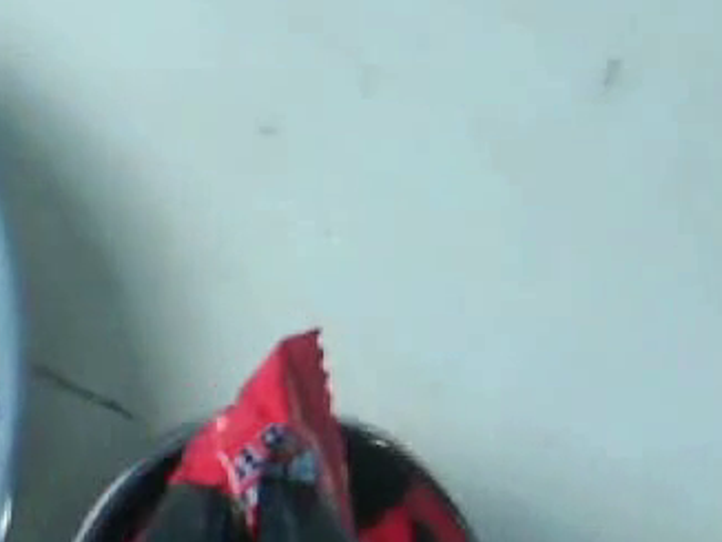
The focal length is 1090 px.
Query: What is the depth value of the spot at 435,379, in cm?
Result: 24.9 centimetres
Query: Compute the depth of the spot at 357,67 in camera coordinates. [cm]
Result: 26.2 centimetres
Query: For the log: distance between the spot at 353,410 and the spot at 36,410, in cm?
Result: 7.1 centimetres
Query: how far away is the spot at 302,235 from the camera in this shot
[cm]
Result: 25.3 centimetres
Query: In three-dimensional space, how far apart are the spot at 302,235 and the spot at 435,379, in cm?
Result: 4.5 centimetres
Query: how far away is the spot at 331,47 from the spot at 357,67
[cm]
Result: 0.8 centimetres
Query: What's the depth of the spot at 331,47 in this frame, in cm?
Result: 26.2 centimetres
